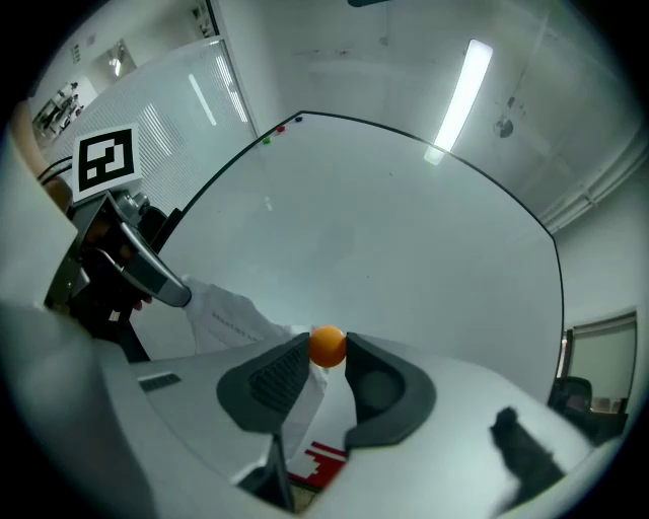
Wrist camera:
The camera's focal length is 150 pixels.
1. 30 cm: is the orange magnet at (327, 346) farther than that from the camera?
no
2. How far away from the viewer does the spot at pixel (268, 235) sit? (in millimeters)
The depth is 259 mm.
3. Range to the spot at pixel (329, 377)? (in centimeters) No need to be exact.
18 cm.
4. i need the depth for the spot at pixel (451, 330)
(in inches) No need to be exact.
Around 8 in.
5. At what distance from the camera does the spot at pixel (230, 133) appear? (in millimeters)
1176 mm from the camera.
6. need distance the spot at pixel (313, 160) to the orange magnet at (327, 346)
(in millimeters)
380 mm
